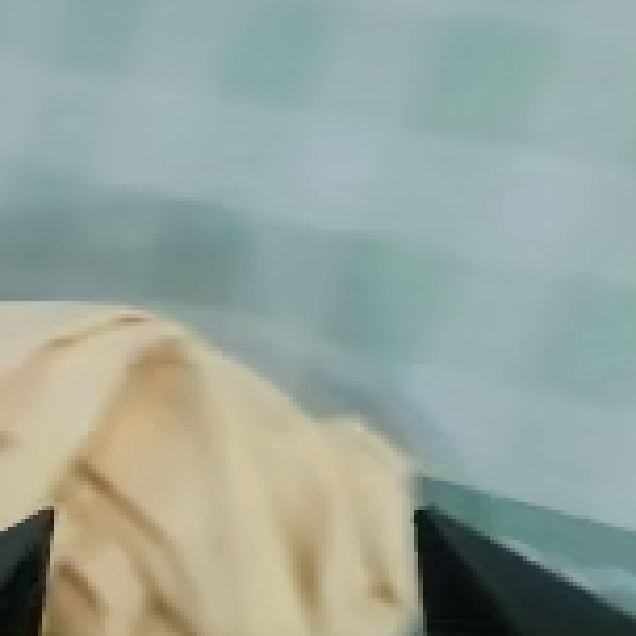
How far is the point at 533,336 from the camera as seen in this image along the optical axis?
337mm

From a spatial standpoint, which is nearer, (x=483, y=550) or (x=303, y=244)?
(x=483, y=550)

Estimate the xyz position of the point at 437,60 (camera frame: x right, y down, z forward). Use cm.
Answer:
(4.1, -9.0, 34.6)

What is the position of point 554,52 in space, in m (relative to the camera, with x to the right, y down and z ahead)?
(0.078, -0.089, 0.334)

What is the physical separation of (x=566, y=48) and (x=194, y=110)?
139mm

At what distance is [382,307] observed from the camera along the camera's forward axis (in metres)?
0.35

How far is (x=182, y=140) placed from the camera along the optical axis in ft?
1.25

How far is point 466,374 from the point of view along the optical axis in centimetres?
34.6

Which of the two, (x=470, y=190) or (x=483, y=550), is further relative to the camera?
(x=470, y=190)

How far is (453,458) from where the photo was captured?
13.76 inches

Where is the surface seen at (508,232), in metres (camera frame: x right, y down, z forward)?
(0.065, -0.029, 0.339)

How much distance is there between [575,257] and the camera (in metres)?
0.33

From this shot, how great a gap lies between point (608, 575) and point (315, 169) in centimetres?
17.6

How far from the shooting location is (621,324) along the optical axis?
328mm

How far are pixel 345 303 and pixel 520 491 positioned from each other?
9.2 cm

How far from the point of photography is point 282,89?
1.199 feet

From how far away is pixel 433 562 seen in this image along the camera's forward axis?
18.4 cm

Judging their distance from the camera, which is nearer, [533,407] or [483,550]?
[483,550]

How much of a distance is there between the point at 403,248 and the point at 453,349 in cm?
4.0

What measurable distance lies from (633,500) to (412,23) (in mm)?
181

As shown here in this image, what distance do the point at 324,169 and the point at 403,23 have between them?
5.8 centimetres
